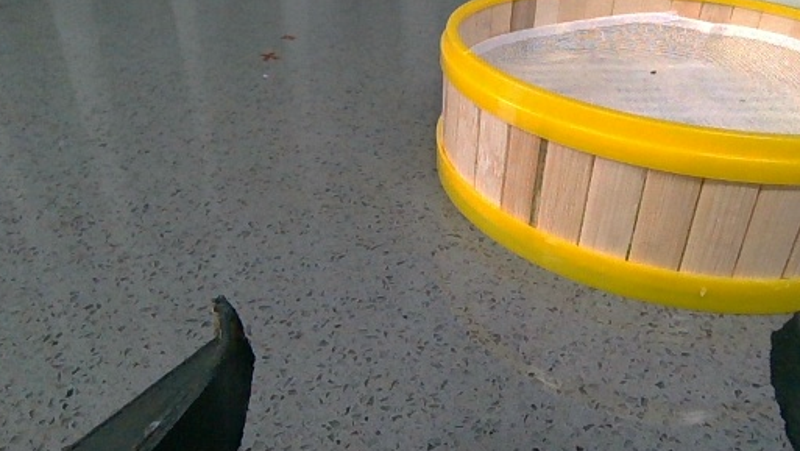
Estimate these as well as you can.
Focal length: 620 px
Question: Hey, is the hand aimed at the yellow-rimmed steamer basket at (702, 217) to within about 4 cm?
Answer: no

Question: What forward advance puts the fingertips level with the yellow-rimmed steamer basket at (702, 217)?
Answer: About 9.9 cm, forward only.

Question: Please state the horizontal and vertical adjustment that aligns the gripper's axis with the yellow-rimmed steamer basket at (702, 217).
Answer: Go 7.4 cm right and 3.2 cm down.

